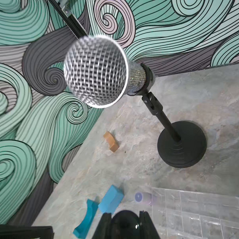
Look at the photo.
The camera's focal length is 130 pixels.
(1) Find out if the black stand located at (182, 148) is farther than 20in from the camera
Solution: Nope
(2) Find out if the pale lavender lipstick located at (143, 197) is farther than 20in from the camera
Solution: Nope
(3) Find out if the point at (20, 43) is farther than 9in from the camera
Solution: Yep
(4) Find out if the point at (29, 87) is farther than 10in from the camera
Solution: Yep
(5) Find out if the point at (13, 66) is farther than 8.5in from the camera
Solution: Yep
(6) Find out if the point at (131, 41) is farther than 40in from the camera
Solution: Nope
